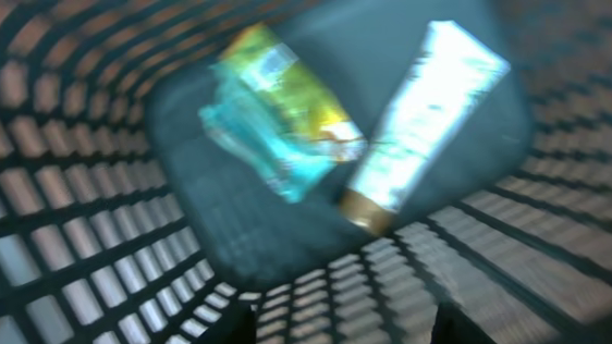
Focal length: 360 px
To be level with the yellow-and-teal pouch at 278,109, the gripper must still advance 22.9 centimetres.
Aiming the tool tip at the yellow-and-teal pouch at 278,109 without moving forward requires 5.0 centimetres to the left and 0.8 centimetres up.
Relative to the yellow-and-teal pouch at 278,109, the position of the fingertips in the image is lower.
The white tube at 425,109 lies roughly 27.4 centimetres from the fingertips.
